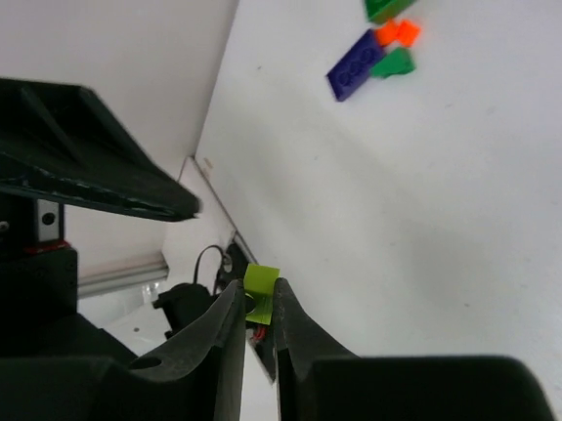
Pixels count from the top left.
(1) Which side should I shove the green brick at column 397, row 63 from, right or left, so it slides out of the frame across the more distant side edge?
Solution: Right.
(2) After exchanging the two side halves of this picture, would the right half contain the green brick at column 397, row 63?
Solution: No.
